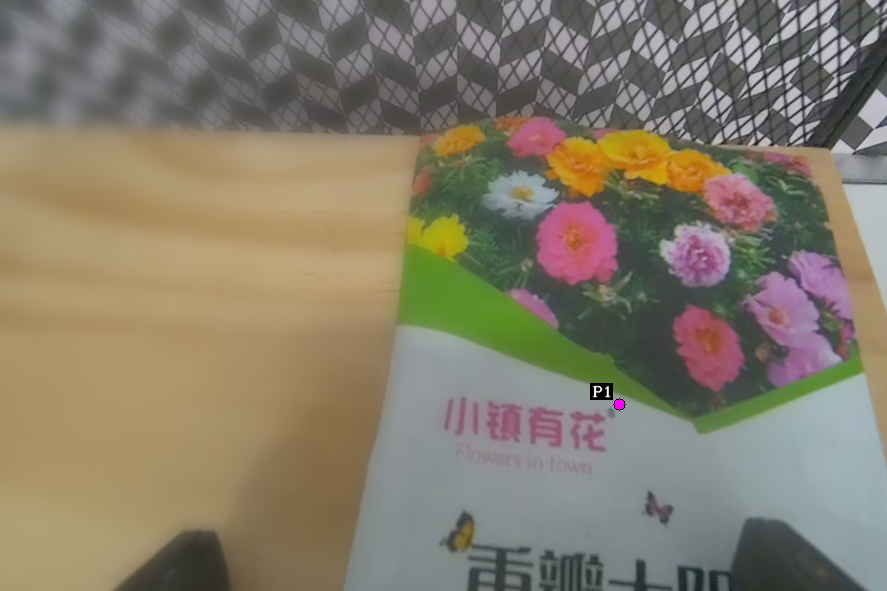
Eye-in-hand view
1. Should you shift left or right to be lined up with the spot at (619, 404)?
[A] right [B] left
A
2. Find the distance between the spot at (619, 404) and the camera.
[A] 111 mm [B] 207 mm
A
